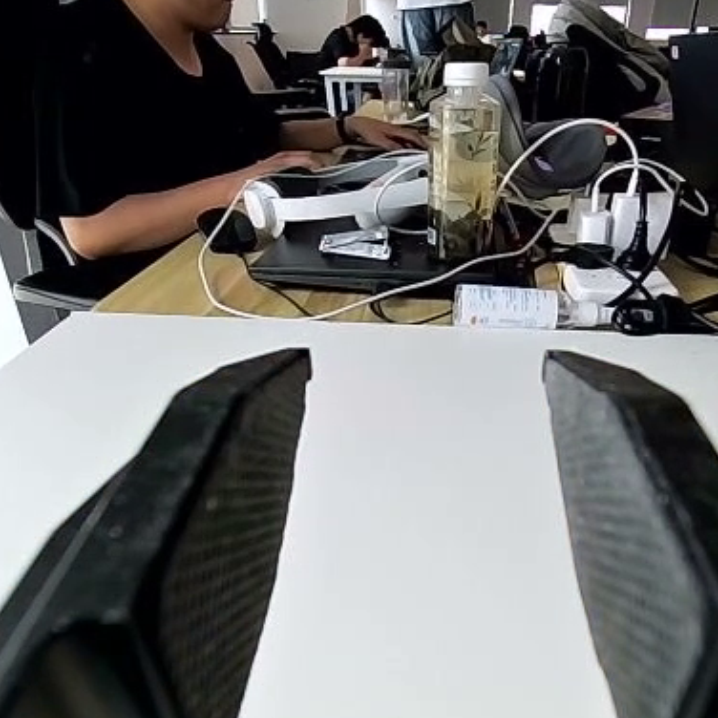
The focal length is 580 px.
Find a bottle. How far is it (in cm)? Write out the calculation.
Pixel: (463, 144)
Opposite edges: (462, 258), (466, 64)
Apparent span = √((466 − 462)² + (258 − 64)²) = 194 px
Real span ≈ 17.4 cm
Distance from the camera = focal length × real span / apparent span = 580 × 17.4 / 194 = 52.0 cm
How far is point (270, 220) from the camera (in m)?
0.656
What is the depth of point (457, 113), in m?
0.522
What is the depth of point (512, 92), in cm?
58.0
